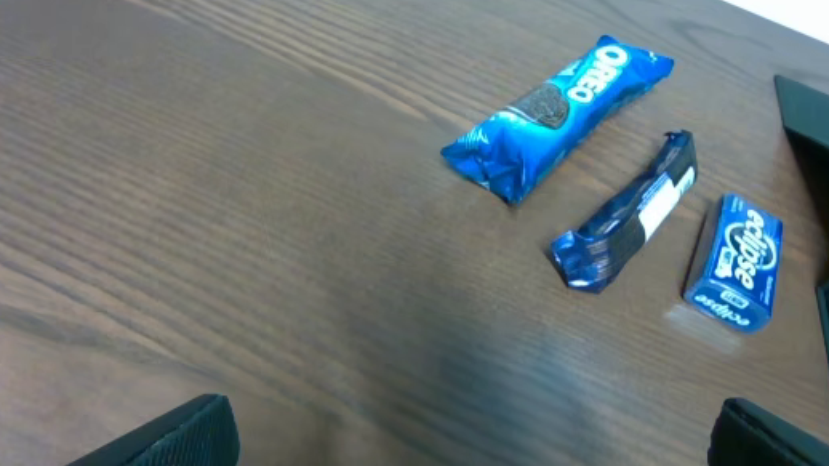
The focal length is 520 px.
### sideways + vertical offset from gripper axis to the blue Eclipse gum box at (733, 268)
To center the blue Eclipse gum box at (733, 268) on the tool axis, the gripper moves 5.4 inches right and 2.3 inches down.

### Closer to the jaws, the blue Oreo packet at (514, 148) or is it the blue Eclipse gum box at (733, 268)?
Of the blue Oreo packet at (514, 148) and the blue Eclipse gum box at (733, 268), the one with less distance to the fingertips is the blue Oreo packet.

